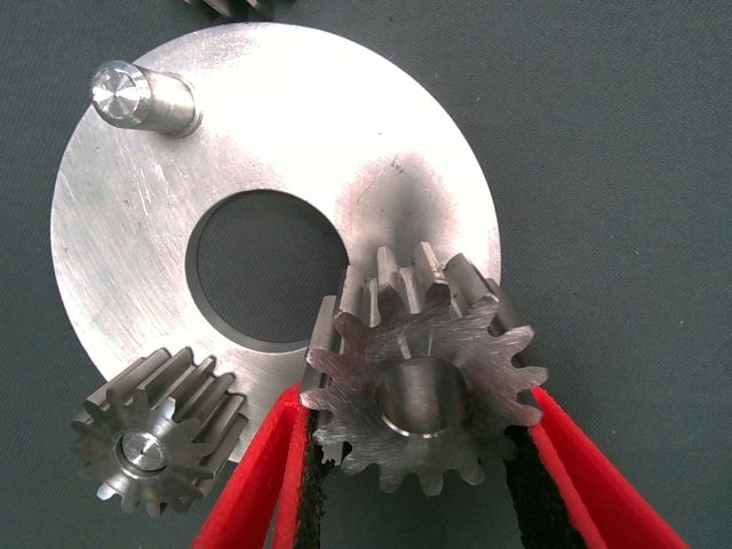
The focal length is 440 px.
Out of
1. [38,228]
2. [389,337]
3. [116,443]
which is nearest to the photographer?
[389,337]

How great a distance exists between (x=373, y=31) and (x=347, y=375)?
0.095 meters

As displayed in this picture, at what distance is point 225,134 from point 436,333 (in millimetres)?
87

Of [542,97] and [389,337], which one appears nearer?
[389,337]

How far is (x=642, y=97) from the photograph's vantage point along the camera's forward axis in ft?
0.396

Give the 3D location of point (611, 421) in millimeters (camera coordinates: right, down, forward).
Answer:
(81, 47, 146)

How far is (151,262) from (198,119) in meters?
0.045

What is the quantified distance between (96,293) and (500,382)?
12.6 centimetres

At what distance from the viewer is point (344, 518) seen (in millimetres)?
161

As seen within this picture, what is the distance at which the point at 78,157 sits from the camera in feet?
0.417

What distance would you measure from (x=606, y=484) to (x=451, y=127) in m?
0.092

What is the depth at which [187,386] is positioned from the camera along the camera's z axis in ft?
0.416

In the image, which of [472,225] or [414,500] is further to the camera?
[414,500]

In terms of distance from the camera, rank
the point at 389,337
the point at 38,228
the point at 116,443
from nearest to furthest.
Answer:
1. the point at 389,337
2. the point at 116,443
3. the point at 38,228

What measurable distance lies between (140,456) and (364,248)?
0.084m

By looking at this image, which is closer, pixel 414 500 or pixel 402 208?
pixel 402 208

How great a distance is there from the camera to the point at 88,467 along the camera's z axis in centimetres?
11.8

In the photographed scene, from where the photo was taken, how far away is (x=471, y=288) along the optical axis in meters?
0.074

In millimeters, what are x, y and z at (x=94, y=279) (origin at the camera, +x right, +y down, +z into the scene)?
(-85, -1, 136)

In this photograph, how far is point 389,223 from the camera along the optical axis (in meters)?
0.127

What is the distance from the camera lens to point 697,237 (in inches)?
5.09

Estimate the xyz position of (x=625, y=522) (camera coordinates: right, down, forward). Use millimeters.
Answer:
(36, 34, 61)

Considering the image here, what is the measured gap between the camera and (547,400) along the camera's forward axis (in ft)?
0.254
